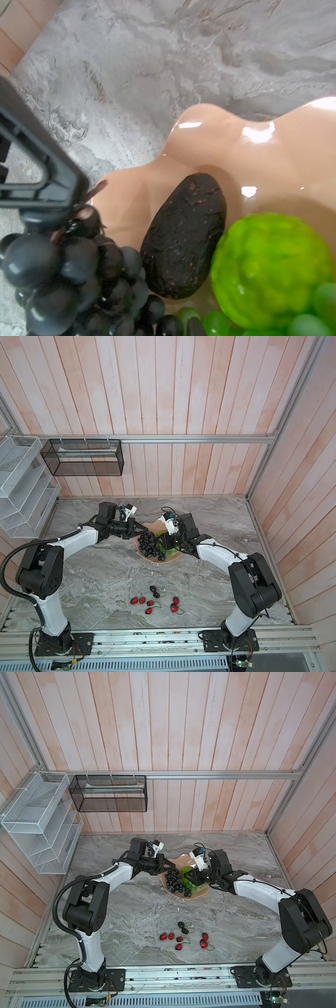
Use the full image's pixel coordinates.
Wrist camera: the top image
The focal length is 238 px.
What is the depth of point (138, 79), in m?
0.336
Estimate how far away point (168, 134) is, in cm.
28.0
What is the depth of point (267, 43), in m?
0.266
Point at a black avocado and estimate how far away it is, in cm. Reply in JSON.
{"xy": [184, 234], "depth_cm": 16.1}
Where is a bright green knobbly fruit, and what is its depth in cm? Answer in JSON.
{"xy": [270, 272], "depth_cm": 12.2}
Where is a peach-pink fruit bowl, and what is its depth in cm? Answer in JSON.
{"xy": [311, 150], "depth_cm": 16.0}
